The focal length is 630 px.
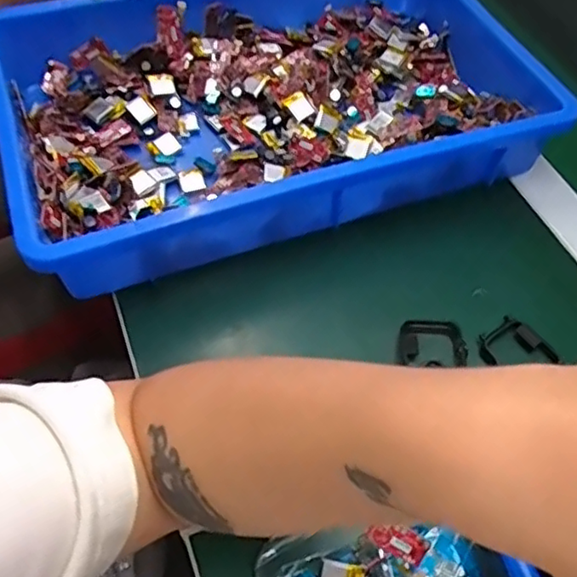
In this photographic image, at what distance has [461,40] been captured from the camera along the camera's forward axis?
0.501 m

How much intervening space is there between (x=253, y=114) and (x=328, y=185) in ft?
0.445

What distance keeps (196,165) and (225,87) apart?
0.070 meters

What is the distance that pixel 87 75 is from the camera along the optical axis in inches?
19.26

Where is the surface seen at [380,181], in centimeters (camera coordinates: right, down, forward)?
(5.8, -6.7, 39.4)

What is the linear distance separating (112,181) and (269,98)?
0.437 ft

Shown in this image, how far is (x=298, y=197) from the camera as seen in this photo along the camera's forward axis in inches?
14.63

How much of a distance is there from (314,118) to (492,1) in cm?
107.2

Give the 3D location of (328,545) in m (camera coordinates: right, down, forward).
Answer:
(0.019, 0.121, 0.295)

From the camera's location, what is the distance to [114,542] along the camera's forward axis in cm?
23.4

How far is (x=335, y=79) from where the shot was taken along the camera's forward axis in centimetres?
48.1

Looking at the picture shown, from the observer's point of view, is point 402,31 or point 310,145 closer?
point 310,145

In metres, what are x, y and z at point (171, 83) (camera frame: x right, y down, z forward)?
(-0.088, -0.155, 0.484)

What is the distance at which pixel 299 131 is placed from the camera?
0.444 m

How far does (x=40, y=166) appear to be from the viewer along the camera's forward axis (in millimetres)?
393

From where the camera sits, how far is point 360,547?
29.8 cm

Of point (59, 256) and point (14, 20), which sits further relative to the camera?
point (14, 20)

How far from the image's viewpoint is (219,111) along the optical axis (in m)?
0.476

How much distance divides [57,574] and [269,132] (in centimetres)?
33.6

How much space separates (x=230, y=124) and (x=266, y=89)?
38mm

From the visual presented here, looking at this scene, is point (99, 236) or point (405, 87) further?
point (405, 87)

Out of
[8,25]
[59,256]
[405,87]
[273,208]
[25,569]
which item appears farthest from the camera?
[405,87]

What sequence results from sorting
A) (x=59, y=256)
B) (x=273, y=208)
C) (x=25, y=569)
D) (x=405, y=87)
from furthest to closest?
(x=405, y=87) > (x=273, y=208) > (x=59, y=256) > (x=25, y=569)
